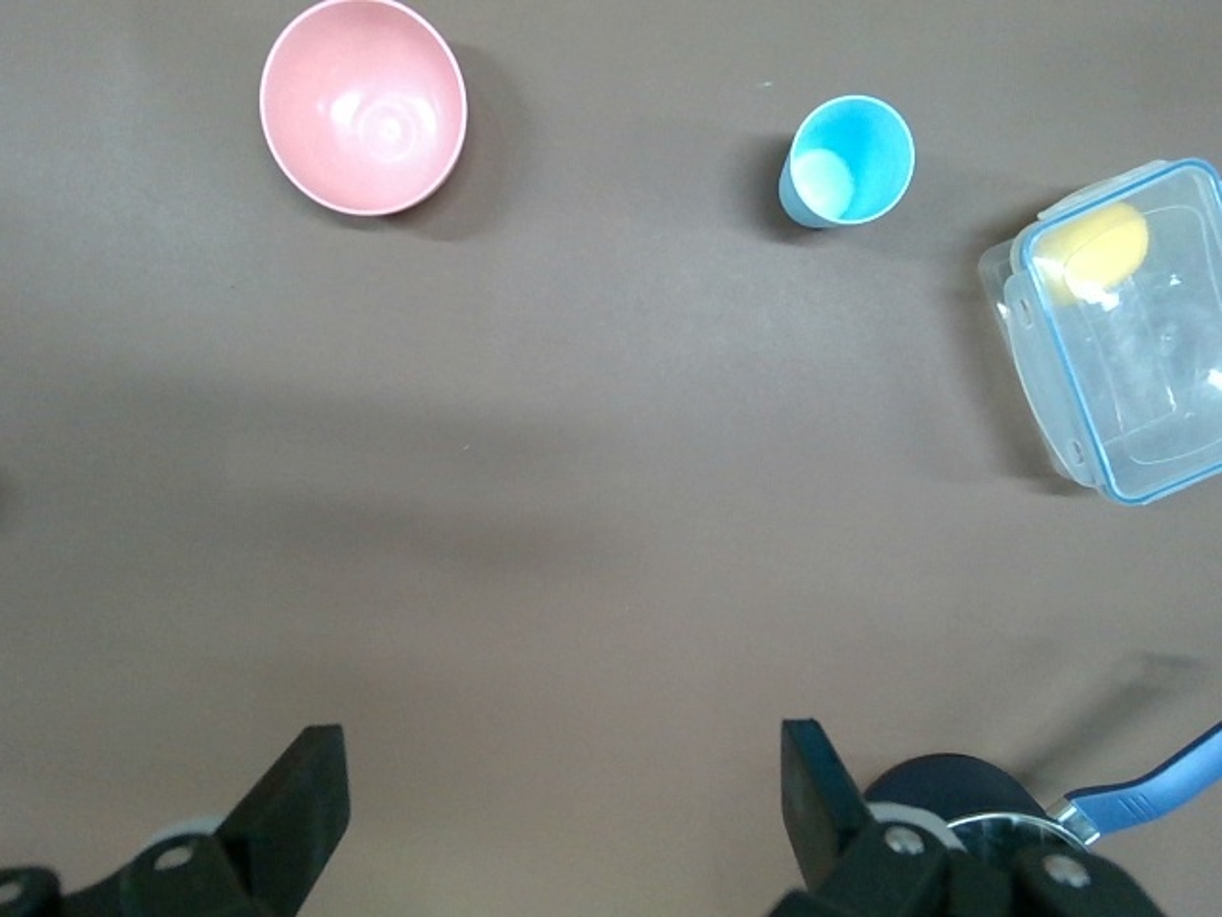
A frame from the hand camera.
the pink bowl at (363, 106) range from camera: 518 mm
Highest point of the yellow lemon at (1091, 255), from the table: 52 mm
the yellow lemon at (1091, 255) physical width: 55 mm
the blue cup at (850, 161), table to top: 56 mm
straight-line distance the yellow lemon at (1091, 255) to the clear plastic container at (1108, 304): 37 mm
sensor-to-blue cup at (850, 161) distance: 524 mm
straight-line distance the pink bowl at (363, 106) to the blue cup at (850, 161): 347 mm
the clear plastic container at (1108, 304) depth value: 505 mm
